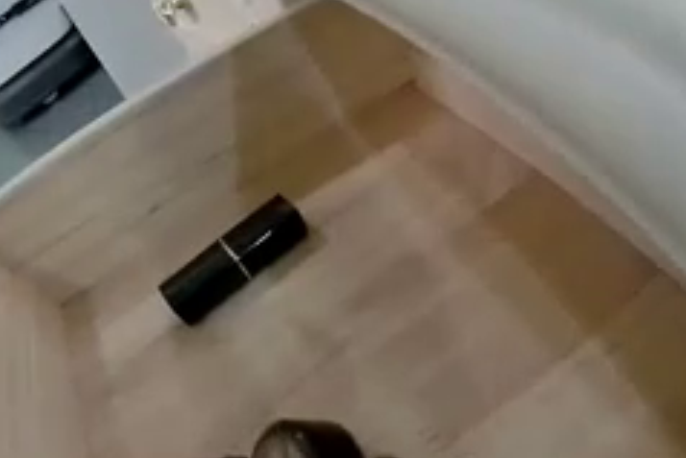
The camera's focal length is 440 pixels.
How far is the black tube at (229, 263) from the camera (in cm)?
20.9
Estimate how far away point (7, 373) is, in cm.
16.7
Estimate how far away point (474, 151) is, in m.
0.209
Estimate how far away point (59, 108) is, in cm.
204.6
